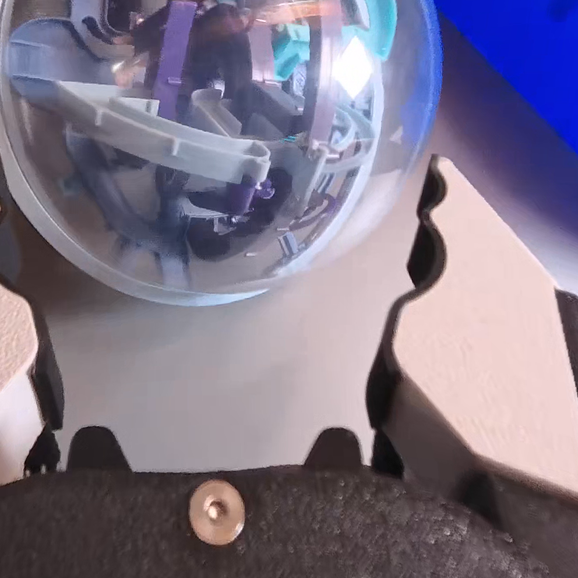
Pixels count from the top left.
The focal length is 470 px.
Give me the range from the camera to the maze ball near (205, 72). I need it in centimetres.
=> Its depth is about 11.8cm.
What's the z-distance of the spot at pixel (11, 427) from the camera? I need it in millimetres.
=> 66mm or so.
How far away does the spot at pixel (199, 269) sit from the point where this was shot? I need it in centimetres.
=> The spot at pixel (199, 269) sits about 14.3cm away.
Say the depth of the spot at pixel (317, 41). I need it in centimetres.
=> It's about 11.9cm away.
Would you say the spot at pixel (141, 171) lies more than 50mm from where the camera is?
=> yep
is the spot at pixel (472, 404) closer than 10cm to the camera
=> yep
